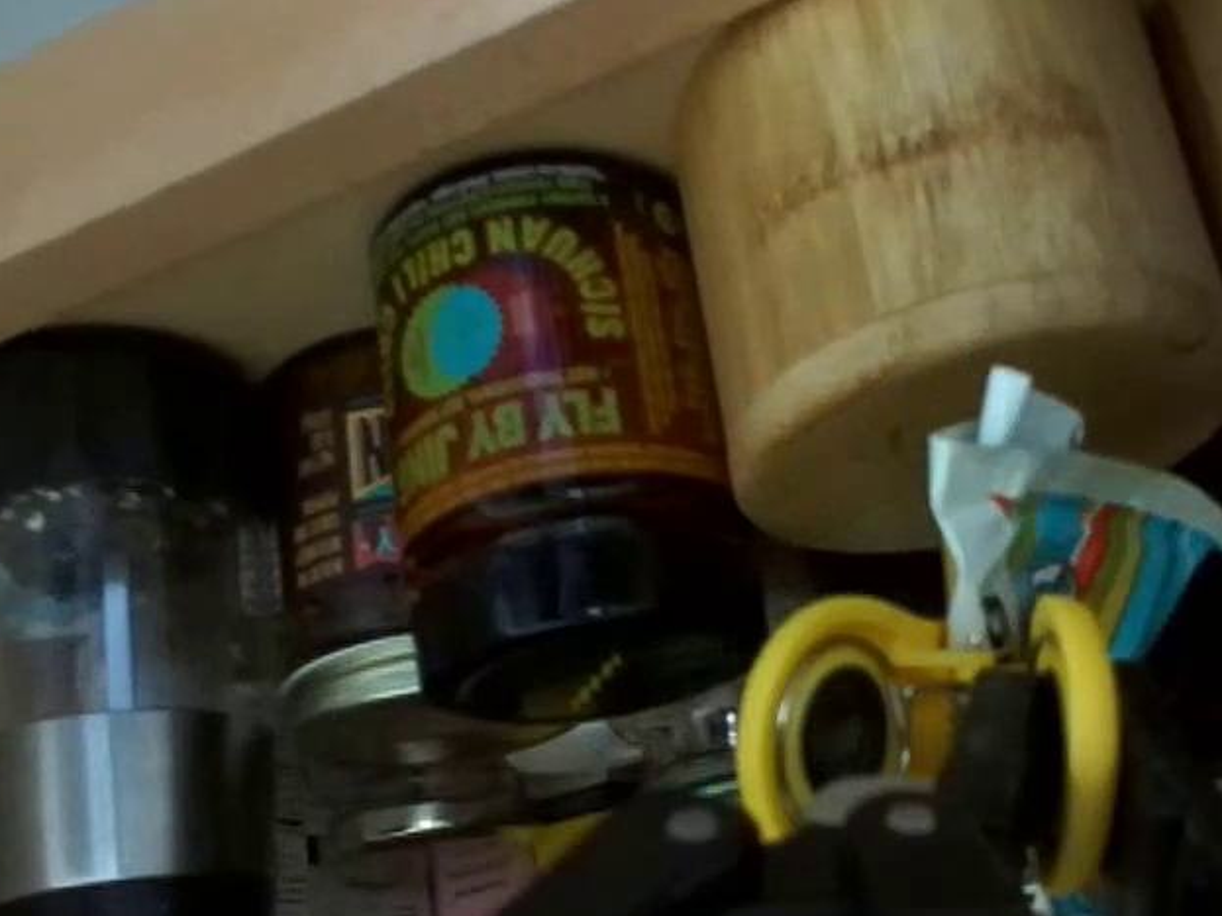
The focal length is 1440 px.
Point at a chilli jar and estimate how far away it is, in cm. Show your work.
Pixel: (560, 328)
Endpoints: (516, 152), (605, 718)
Size in the image = sqrt((605 - 516)^2 + (718 - 152)^2) = 573 px
Real size: about 10.5 cm
Distance = focal length * real size / size in the image = 1440 * 10.5 / 573 = 26.4 cm
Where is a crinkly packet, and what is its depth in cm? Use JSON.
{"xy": [1101, 554], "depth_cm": 18.6}
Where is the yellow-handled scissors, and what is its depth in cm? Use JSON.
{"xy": [928, 665], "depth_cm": 17.1}
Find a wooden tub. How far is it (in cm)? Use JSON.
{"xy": [940, 232], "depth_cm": 21.5}
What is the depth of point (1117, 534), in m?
0.186
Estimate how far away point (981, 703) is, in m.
0.153
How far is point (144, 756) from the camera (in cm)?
27.0
